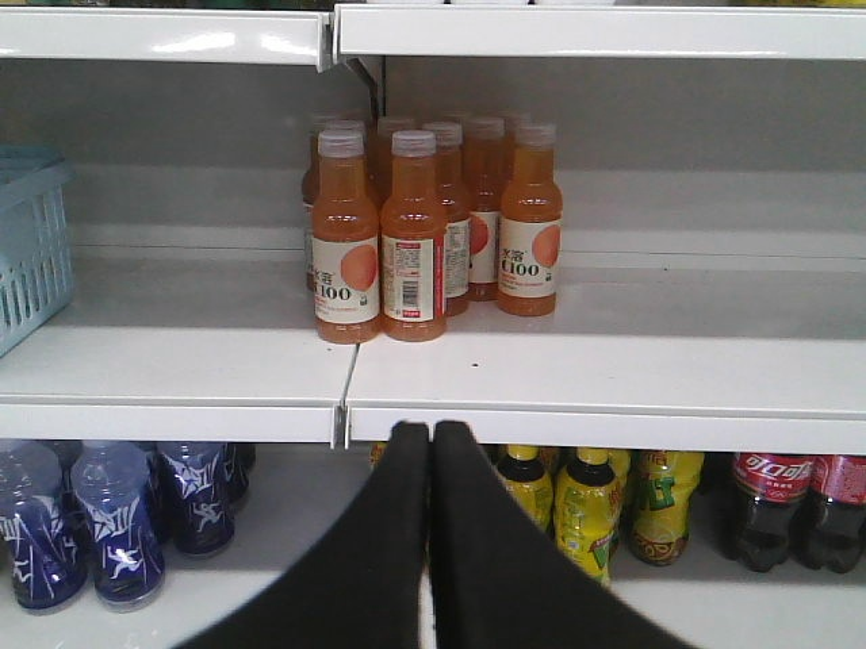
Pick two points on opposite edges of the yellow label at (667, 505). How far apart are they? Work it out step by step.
Real size ≈ 5.8 cm
Edge pixels: (636, 499), (688, 510)
Size in the image = √((688 − 636)² + (510 − 499)²) = 53 px
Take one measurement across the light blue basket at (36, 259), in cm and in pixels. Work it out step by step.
Real size ≈ 18.1 cm
Edge pixels: (36, 148), (36, 327)
Size in the image = 327 − 148 = 179 px
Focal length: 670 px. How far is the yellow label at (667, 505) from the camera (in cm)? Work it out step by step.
Depth = focal length × real size / size in the image = 670 × 5.8 / 53 = 73.3 cm
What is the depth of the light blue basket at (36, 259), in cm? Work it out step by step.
Depth = focal length × real size / size in the image = 670 × 18.1 / 179 = 67.7 cm
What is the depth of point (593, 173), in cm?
82.1
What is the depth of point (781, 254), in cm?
84.4
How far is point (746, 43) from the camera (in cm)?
42.4
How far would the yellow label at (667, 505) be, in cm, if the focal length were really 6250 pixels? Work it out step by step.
Depth = focal length × real size / size in the image = 6250 × 5.8 / 53 = 684.0 cm
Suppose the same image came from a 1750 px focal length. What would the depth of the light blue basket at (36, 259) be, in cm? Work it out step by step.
Depth = focal length × real size / size in the image = 1750 × 18.1 / 179 = 177.0 cm
